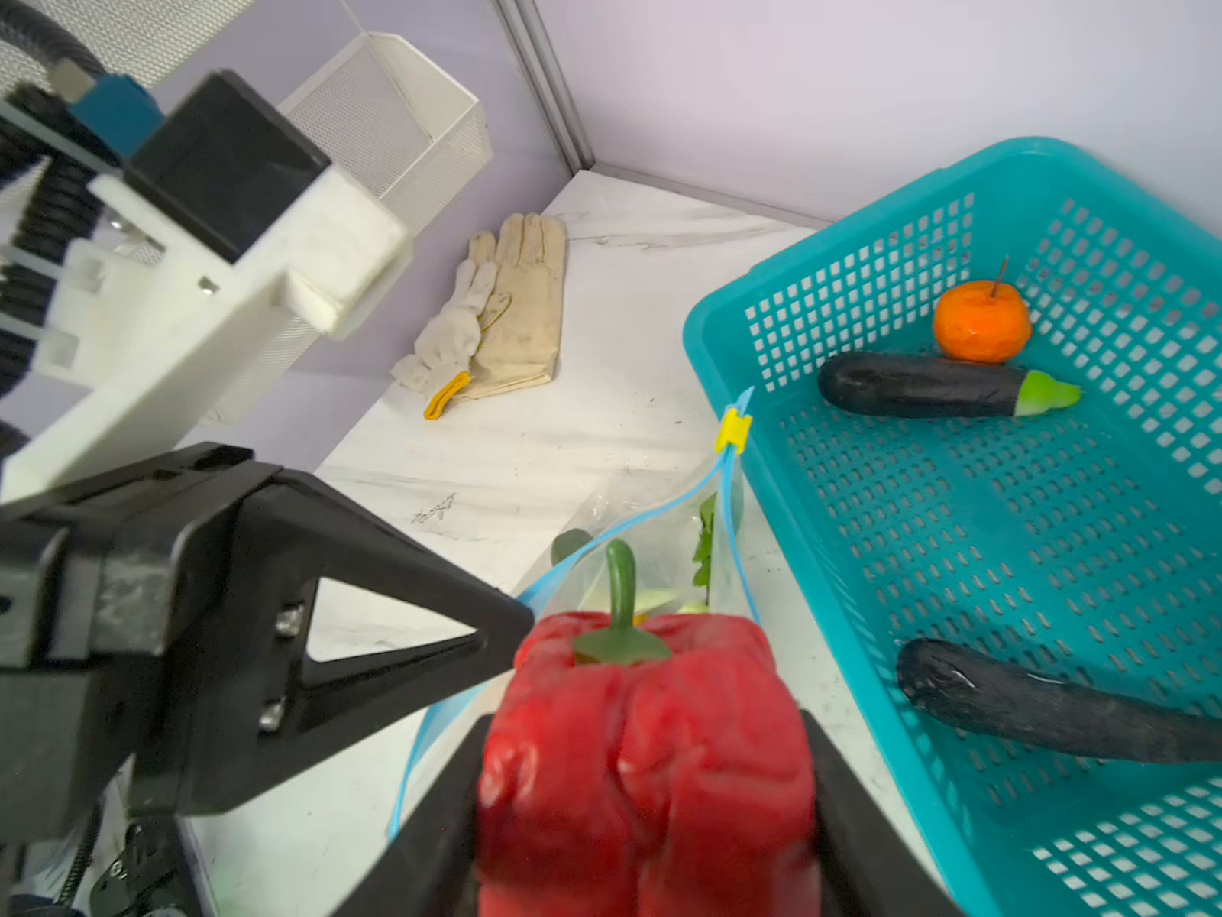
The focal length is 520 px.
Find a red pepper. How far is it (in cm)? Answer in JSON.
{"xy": [646, 794], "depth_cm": 6.9}
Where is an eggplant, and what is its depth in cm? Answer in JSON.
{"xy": [982, 695], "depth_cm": 25.9}
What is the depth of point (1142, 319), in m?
0.294
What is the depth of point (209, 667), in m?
0.109
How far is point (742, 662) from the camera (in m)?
0.082
